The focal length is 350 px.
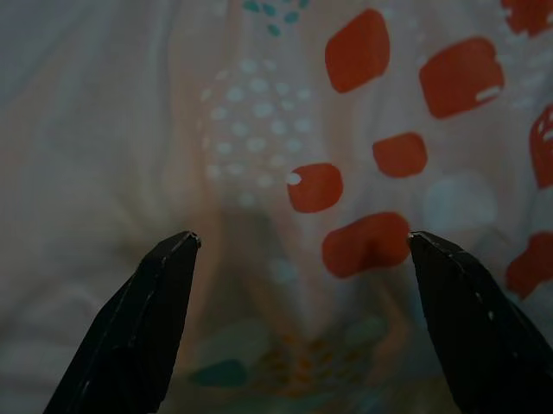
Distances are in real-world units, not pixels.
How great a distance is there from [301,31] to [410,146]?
0.073 metres

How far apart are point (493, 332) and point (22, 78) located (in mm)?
205

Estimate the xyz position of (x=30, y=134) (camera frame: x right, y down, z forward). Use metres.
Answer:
(-0.108, -0.031, 0.152)

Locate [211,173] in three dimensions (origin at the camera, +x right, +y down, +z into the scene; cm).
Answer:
(-2.8, -1.3, 14.5)

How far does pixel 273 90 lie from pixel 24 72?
118 mm

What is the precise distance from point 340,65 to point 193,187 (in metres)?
0.084

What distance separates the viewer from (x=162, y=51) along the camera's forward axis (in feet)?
0.535

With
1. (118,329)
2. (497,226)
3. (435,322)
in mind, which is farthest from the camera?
(497,226)

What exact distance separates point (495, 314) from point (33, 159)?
173mm

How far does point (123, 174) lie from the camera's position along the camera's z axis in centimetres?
15.0

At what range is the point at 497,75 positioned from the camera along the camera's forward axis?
5.81 inches

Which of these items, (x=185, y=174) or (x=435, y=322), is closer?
(x=435, y=322)

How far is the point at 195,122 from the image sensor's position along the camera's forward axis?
0.153m

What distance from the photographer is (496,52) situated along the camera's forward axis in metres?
0.150

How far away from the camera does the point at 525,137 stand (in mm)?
141

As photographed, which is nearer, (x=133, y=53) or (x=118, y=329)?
(x=118, y=329)

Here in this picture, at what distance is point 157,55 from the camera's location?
16.3 cm

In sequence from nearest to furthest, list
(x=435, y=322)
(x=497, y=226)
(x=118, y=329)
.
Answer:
(x=118, y=329)
(x=435, y=322)
(x=497, y=226)

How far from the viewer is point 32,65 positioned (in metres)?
0.165

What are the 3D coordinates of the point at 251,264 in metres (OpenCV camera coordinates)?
(-0.011, 0.024, 0.144)

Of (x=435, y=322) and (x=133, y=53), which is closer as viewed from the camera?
(x=435, y=322)

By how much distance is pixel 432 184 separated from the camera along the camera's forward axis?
5.66 inches

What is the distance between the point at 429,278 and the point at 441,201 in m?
0.052
